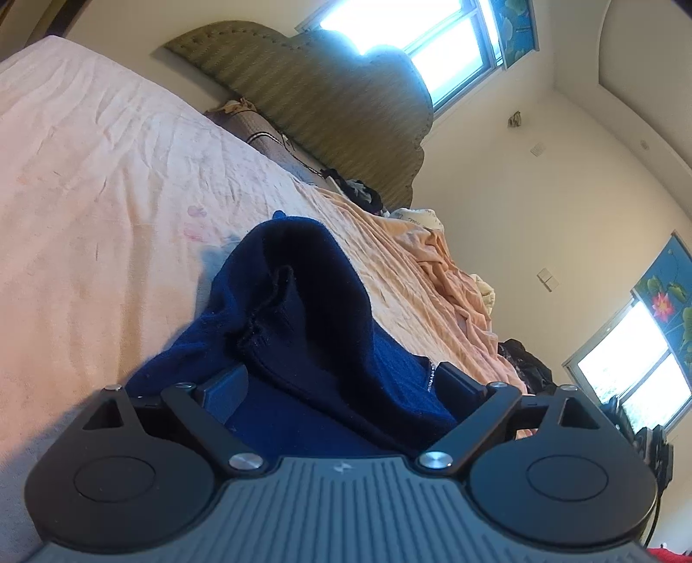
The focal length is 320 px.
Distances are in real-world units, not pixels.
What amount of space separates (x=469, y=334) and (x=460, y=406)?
34.46 inches

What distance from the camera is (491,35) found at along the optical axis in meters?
1.491

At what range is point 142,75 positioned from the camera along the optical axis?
0.862 meters

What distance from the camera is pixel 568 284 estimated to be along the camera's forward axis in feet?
6.516

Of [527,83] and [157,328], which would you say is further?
[527,83]

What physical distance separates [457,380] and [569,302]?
8.089 ft

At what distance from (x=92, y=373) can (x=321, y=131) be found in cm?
166.0

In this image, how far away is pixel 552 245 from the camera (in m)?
2.082

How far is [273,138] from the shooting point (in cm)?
103.0

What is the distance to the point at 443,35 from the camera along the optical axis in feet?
4.614

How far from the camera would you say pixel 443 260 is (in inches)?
41.23

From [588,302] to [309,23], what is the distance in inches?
97.87

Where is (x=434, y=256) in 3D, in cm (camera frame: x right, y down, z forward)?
(30.2, -10.5, 101.1)

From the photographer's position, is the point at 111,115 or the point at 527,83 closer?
the point at 111,115

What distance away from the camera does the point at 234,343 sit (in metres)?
0.150

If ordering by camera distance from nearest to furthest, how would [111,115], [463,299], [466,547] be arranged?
[466,547], [111,115], [463,299]

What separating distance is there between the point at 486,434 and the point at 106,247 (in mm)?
176

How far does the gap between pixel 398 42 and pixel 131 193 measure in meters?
1.786

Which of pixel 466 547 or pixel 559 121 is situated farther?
pixel 559 121

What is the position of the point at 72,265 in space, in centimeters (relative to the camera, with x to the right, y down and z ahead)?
(-11.9, -1.1, 10.7)

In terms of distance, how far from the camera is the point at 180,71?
94.5cm

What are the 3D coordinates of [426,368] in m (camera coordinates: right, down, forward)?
(0.116, 0.107, 0.419)

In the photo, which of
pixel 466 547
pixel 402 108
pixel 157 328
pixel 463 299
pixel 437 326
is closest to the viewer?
pixel 466 547
